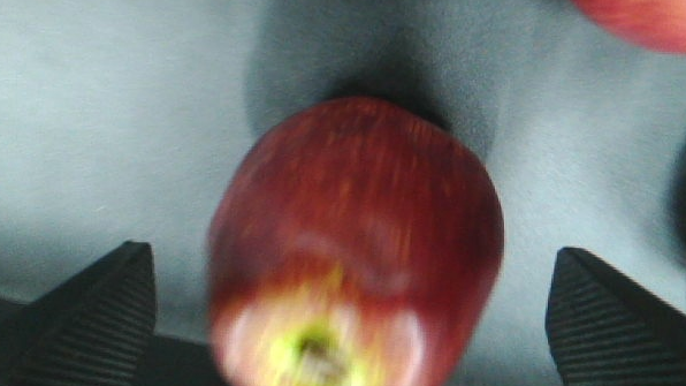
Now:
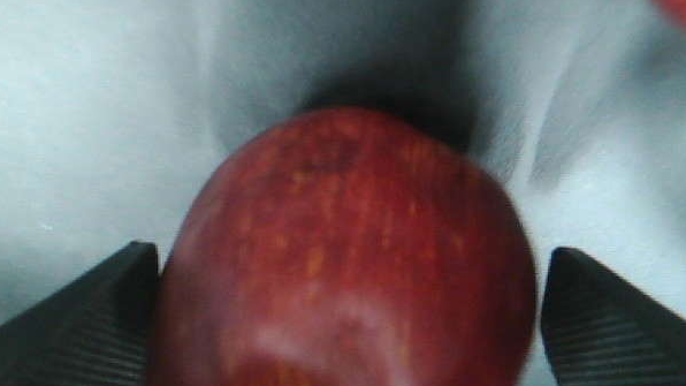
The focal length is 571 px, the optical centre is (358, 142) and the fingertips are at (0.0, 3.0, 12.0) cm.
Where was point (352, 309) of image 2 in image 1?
[370, 221]
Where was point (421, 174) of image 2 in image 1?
[421, 141]
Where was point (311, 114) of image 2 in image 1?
[335, 100]
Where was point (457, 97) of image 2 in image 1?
[446, 94]
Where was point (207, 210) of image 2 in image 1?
[260, 159]
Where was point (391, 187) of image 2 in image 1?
[400, 146]
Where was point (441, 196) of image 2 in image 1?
[435, 157]
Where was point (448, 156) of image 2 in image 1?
[440, 133]
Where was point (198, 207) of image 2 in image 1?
[251, 159]
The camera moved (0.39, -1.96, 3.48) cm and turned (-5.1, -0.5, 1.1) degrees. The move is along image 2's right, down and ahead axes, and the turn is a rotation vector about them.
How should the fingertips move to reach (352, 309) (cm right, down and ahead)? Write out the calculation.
In image 1: (370, 221)
Lens distortion: small
Corrected for the turn = (370, 221) rotated by (5.1, 0.5, -1.1) degrees = (376, 169)
Parallax in y = 169 - 309 = -140 px
Pixels from centre = 169 - 142 = 27 px
Depth = (focal length * move down - pixels from centre * move ahead) / parallax = (571 * (-1.96) - 27 * 3.48) / (-140) = (-1119.16 - 93.96) / (-140) = -1213.12 / (-140) = 8.7 cm
Right of the camera = (x - centre x) * depth / focal length = (352 - 358) * 8.7 / 571 = -0.1 cm
Down from the camera = (y - centre y) * depth / focal length = (309 - 142) * 8.7 / 571 = 2.5 cm
From the fingertips = (right, down, depth) - fingertips = (-0.1, 2.5, 8.7) - (0.0, 3.0, 12.0) = (-0.1, -0.5, -3.3) cm
If I closed now, would that point be between the fingertips? maybe
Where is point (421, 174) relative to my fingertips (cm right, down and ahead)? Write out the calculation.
In image 1: (421, 141)
Lens distortion: small
Corrected for the turn = (421, 141) rotated by (5.1, 0.5, -1.1) degrees = (426, 89)
Parallax in y = 89 - 174 = -85 px
Pixels from centre = 89 - 142 = -53 px
Depth = (focal length * move down - pixels from centre * move ahead) / parallax = (571 * (-1.96) - (-53) * 3.48) / (-85) = (-1119.16 - (-184.44)) / (-85) = -934.72 / (-85) = 11.0 cm
Right of the camera = (x - centre x) * depth / focal length = (421 - 358) * 11.0 / 571 = 1.2 cm
Down from the camera = (y - centre y) * depth / focal length = (174 - 142) * 11.0 / 571 = 0.6 cm
From the fingertips = (right, down, depth) - fingertips = (1.2, 0.6, 11.0) - (0.0, 3.0, 12.0) = (1.2, -2.4, -1.0) cm
If I closed now, would that point be between the fingertips? no
